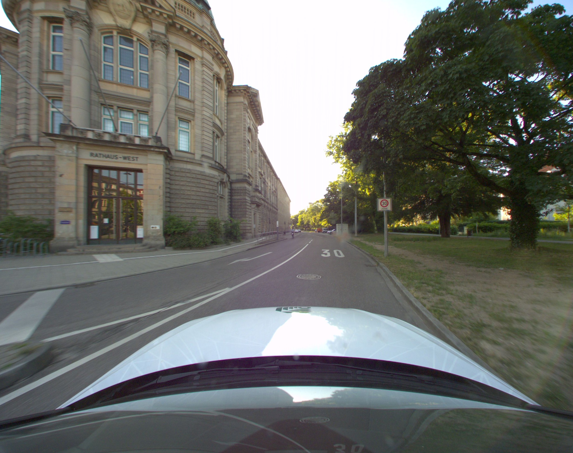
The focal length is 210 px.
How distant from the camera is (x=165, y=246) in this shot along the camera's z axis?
48.7ft

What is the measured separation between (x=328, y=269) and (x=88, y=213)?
51.8ft

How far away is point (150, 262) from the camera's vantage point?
1007 cm

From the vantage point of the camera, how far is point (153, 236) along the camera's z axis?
47.7 feet

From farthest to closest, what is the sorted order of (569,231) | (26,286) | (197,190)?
(569,231) > (197,190) > (26,286)

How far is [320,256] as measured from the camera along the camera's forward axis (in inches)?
471

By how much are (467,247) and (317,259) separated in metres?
9.14

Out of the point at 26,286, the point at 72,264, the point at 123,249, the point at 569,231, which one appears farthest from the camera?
the point at 569,231

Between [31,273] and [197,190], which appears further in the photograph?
[197,190]

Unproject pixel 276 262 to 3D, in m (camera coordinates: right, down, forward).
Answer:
(-0.63, 1.61, 9.33)

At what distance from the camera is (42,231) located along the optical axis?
42.1 feet

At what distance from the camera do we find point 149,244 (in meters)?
14.3

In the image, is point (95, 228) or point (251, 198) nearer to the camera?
point (95, 228)

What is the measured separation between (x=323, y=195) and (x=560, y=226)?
3540cm

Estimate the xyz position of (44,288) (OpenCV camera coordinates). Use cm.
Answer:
(-673, 169, 586)

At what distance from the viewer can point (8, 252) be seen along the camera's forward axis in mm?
11121

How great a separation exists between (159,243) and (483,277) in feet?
54.7

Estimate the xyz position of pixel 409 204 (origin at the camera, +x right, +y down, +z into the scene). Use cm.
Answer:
(1110, -193, 2002)

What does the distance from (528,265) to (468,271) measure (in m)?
2.36

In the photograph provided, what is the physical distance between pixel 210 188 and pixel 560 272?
1960 cm

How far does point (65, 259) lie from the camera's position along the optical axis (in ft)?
36.0

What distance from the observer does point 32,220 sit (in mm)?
12492

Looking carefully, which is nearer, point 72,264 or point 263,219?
point 72,264
